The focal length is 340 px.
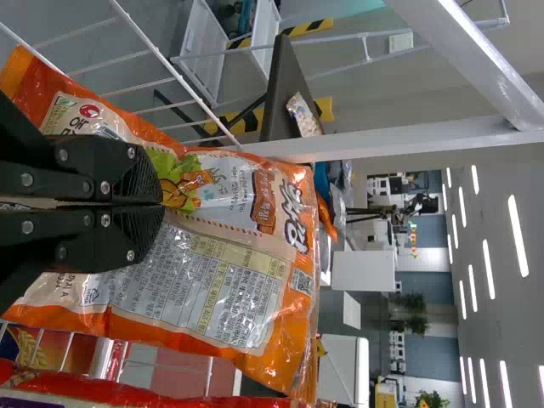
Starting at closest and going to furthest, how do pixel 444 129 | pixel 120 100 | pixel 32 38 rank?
pixel 444 129 → pixel 32 38 → pixel 120 100

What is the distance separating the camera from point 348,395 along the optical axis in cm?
265.6

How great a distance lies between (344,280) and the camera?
4734 mm

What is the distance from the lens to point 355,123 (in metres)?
1.850

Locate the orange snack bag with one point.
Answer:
(234,306)

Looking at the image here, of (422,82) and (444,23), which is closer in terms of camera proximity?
(444,23)

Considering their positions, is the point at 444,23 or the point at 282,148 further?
the point at 282,148

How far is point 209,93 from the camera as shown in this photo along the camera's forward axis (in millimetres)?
2038

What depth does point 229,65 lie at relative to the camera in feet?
7.147

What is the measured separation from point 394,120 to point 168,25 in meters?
1.348

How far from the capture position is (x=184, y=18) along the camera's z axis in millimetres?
1978

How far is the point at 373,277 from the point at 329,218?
3.491 meters

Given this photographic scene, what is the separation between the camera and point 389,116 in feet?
5.802

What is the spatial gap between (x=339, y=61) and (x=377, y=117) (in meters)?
0.373

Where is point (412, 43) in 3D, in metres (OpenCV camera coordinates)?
(0.684, -0.793, 1.660)

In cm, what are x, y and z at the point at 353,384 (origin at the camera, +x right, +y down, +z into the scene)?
(62.2, 147.4, 267.5)

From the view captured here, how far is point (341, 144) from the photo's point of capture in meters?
0.252

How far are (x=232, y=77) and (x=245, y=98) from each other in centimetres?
20.6
